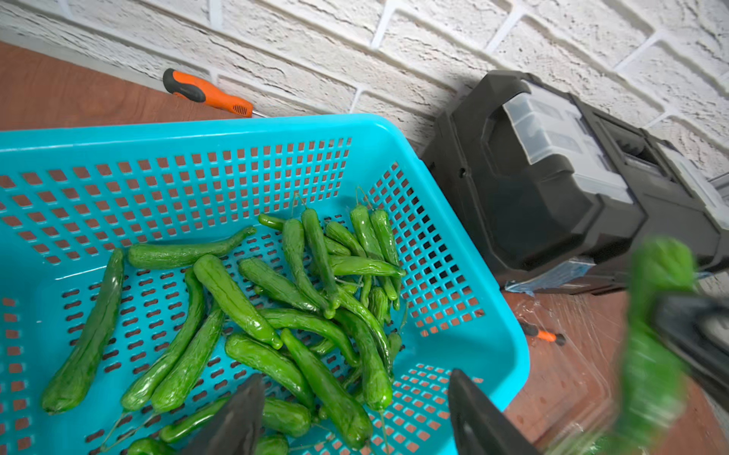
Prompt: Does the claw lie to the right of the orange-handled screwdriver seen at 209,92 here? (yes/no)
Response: yes

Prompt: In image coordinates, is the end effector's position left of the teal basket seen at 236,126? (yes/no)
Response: no

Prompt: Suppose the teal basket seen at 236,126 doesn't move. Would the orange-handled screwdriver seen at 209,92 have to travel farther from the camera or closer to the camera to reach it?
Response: closer

